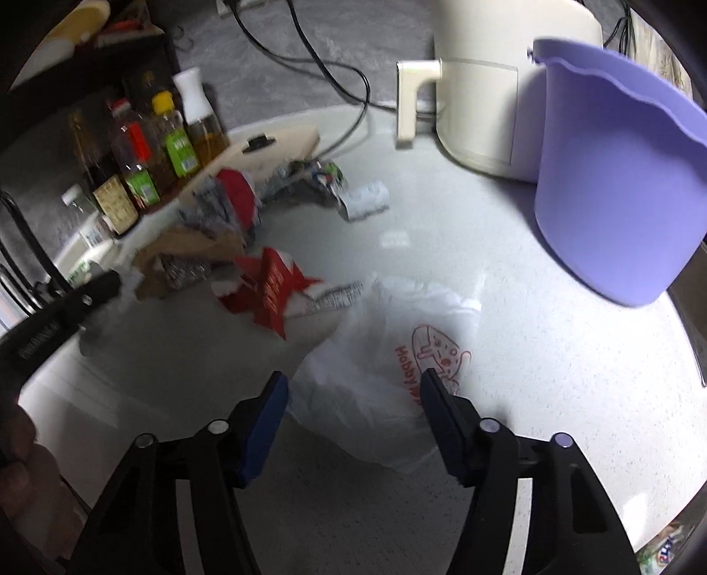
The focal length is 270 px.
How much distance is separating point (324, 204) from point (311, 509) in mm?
252

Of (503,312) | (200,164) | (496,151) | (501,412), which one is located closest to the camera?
(501,412)

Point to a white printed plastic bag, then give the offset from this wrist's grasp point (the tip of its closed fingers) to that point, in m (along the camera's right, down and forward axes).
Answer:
(380, 354), offset (0.013, -0.009, 0.015)

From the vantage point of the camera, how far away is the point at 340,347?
146 mm

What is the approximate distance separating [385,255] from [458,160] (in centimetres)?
19.2

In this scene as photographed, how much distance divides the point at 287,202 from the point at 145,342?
7.87 inches

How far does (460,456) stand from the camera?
6.5 cm

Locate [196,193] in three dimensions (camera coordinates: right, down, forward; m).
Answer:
(-0.124, -0.086, 0.176)

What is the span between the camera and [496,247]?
0.628ft

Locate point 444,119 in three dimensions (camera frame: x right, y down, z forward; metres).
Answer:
(0.118, -0.238, 0.279)

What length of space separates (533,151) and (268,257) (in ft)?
0.917

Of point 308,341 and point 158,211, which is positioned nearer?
point 308,341

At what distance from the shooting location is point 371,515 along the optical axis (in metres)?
0.094

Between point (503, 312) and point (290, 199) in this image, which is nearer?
point (503, 312)

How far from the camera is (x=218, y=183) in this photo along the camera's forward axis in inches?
6.80

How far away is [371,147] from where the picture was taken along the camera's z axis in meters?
0.355

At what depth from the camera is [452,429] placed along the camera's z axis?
7.3 cm

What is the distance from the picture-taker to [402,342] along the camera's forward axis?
14.4 centimetres
